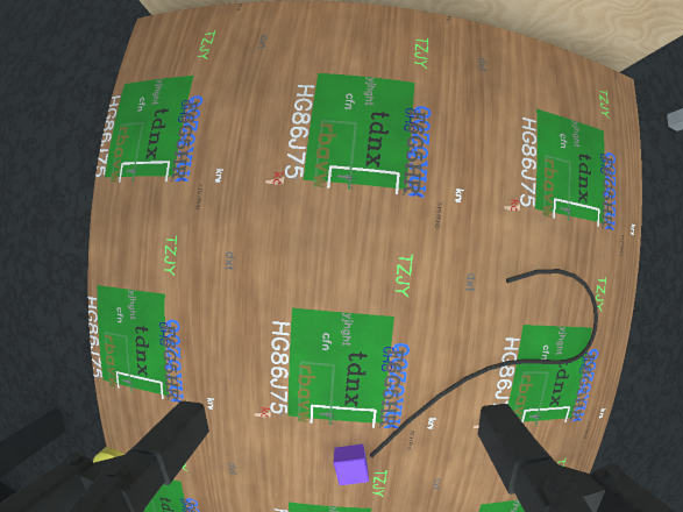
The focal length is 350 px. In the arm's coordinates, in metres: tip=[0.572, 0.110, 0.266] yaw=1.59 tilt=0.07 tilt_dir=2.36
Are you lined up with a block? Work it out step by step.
Block: at (350, 464)
Where the gripper would land: (347, 299)
Error right in the image ≈ -0.002 m
Error up in the image ≈ -0.192 m
Image right, in the arm's axes = (cos(yaw), sin(yaw)) = (cos(1.59), sin(1.59)) = (-0.019, 1.000)
Image up, in the arm's axes = (-sin(yaw), cos(yaw)) = (-1.000, -0.019)
Move = error right * image right + error up * image up = -0.002 * (-0.019, 1.000) + (-0.192) * (-1.000, -0.019) = (0.192, 0.002) m
Target = tip + move = (0.572, 0.110) + (0.192, 0.002) = (0.764, 0.112) m
Distance to move = sqrt(0.192^2 + 0.002^2) = 0.192 m
Lined up (within 0.02 m)? 0.192 >= 0.02, so no
